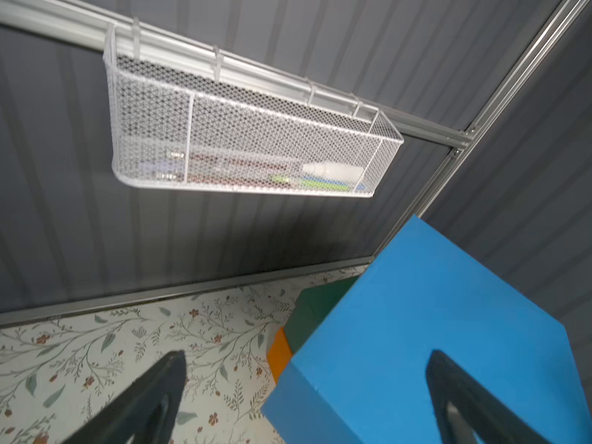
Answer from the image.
depth offset pixel (532, 218) relative to pixel (498, 295): 0.219 m
depth offset pixel (62, 418) relative to pixel (501, 362): 0.120 m
depth offset pixel (518, 276) relative to pixel (31, 238): 0.195 m
pixel (490, 70) depth: 0.548 m
Euclidean distance pixel (518, 276) to pixel (501, 362): 0.465 m
range pixel (490, 70) to pixel (532, 218): 0.332 m
